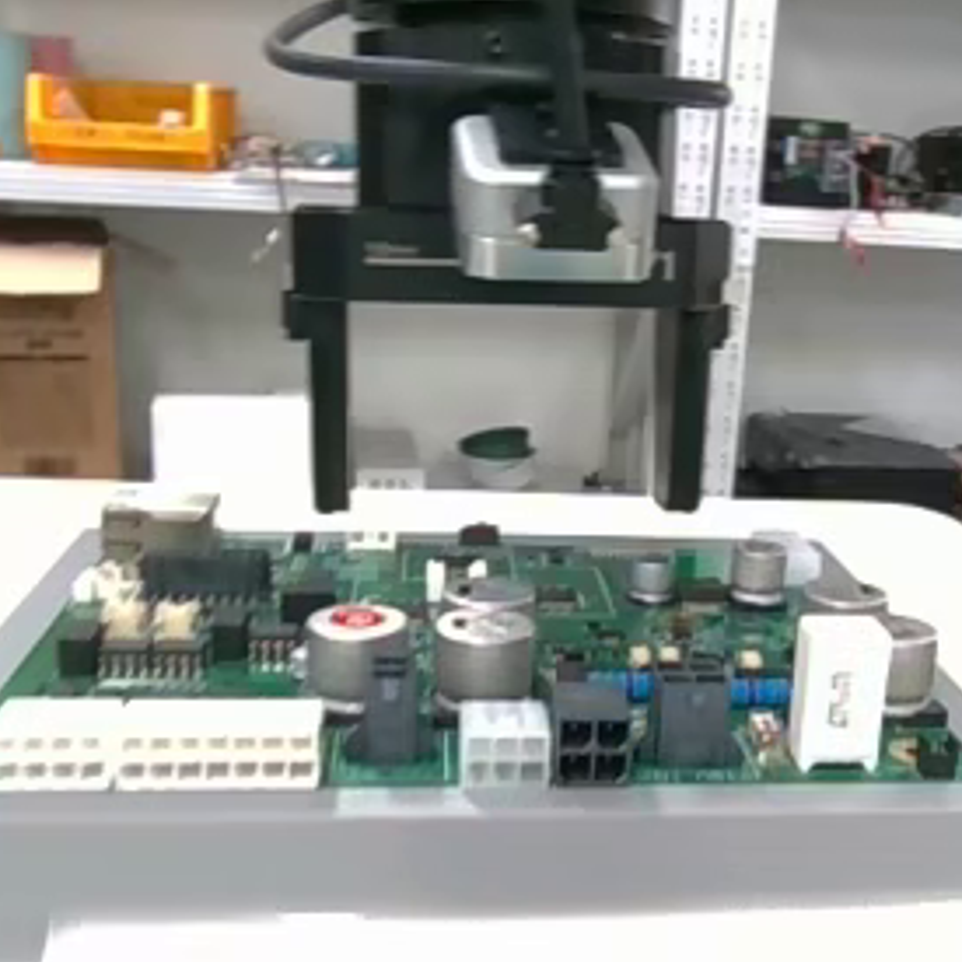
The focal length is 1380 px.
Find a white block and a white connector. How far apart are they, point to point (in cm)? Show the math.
White block: pixel (841, 683), depth ≈ 24.2 cm
White connector: pixel (491, 746), depth ≈ 22.6 cm
Difference in the image plane ≈ 6.0 cm
Depth difference = 24.2 - 22.6 = 1.6 cm
Total distance = sqrt(difference in the image plane^2 + depth difference^2) = sqrt(6.0^2 + 1.6^2) = 6.2 cm
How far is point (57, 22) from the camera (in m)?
2.638
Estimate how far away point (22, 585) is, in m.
0.747
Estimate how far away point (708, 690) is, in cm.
24.7
